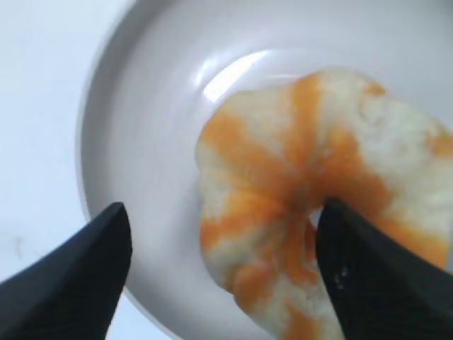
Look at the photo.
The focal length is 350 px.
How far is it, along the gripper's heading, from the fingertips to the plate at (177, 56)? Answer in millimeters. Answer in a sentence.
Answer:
For the fingertips to be even with the plate at (177, 56), the arm must advance 107 millimeters.
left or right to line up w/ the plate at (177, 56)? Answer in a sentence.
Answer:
The side of the gripper that the plate at (177, 56) is on is the left.
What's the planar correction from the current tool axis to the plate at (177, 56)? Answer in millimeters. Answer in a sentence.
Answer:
The alignment correction needed for the plate at (177, 56) in the gripper's frame is 25 millimeters left and 43 millimeters up.
